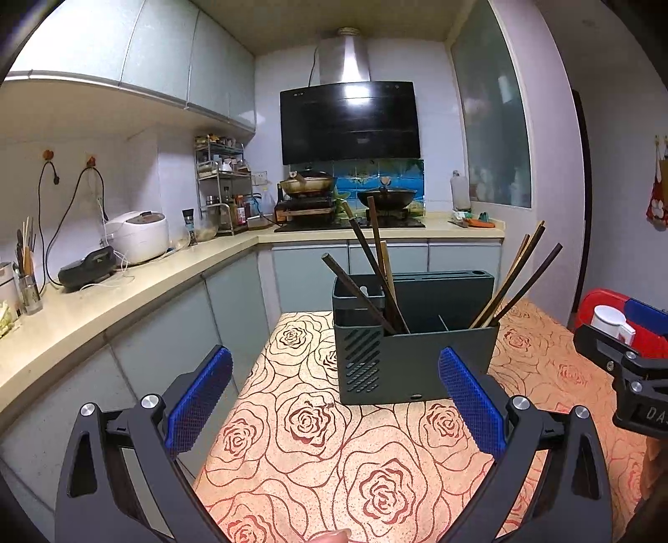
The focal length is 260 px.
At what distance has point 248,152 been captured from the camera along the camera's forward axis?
159.5cm

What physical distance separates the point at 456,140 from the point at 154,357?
1908 millimetres

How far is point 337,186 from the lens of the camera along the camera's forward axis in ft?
5.284

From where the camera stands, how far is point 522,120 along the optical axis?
0.678m

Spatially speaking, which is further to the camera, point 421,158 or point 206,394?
point 421,158

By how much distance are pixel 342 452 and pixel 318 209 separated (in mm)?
1147

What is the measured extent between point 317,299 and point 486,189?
1.109 meters

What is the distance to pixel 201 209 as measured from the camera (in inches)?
51.28

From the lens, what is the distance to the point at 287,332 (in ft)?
1.743

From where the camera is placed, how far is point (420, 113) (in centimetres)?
137.1

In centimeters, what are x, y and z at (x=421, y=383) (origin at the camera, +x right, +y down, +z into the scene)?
(11.5, 13.8, 30.3)

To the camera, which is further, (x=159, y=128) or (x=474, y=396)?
(x=159, y=128)

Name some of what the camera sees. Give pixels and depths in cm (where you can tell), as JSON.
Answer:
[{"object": "rice cooker", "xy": [137, 237], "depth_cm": 77.9}, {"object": "dark grey utensil holder", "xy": [413, 355], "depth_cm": 28.8}, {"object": "rose-patterned cloth", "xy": [334, 460], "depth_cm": 23.8}, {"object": "kitchen counter", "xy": [105, 300]}]

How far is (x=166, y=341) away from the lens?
23.45 inches

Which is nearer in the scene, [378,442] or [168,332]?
[378,442]

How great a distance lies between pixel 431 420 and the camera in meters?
0.278

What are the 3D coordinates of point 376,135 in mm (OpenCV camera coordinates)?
(257, -852, 1367)

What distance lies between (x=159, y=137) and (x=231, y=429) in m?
1.284
